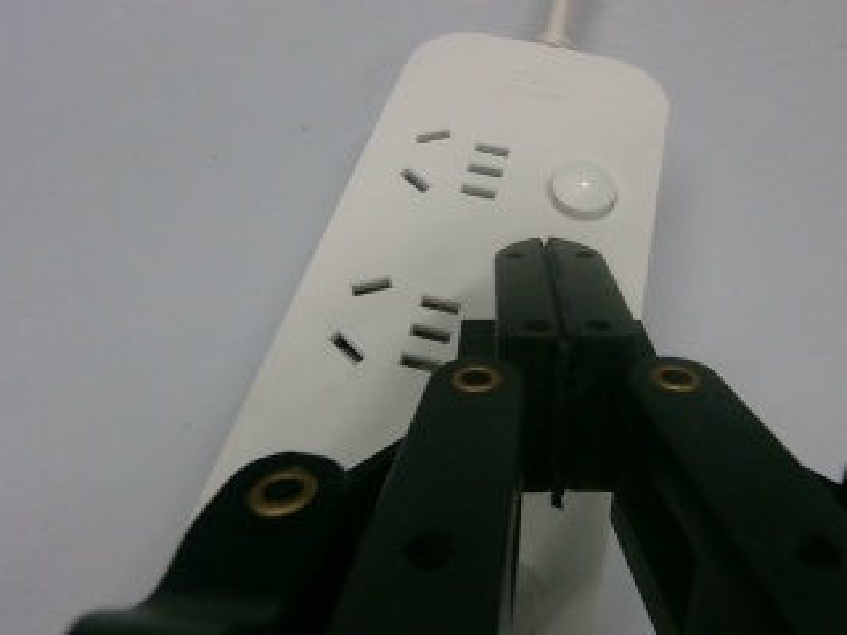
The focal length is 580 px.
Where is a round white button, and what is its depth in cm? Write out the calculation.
Position in the image: (583, 186)
Edges: (551, 190), (615, 190)
Apparent span = 615 − 551 = 64 px
Real span ≈ 1.5 cm
Distance = focal length × real span / apparent span = 580 × 1.5 / 64 = 13.6 cm
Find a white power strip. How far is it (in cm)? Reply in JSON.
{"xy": [512, 154], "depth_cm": 13.7}
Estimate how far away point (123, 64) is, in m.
0.191
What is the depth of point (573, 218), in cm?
12.9
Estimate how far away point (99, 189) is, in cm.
16.6
